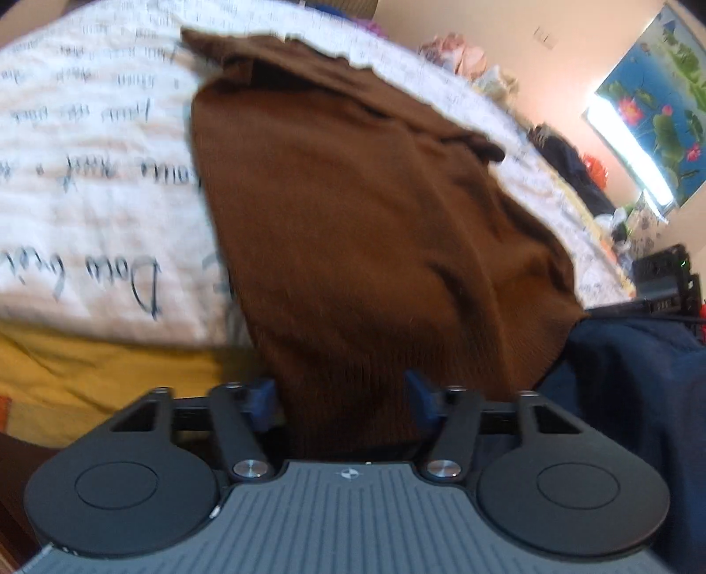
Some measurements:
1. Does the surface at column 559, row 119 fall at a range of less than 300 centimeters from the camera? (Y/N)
Y.
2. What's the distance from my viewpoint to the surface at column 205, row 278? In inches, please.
Approximately 5.3 inches.
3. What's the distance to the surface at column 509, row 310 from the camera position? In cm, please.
It's about 22.1 centimeters away.
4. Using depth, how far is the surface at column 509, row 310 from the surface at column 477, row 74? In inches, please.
Just about 52.0 inches.
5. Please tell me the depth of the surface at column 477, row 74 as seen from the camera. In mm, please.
Roughly 1062 millimeters.
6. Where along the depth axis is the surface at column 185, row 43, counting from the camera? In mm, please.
Approximately 236 millimeters.
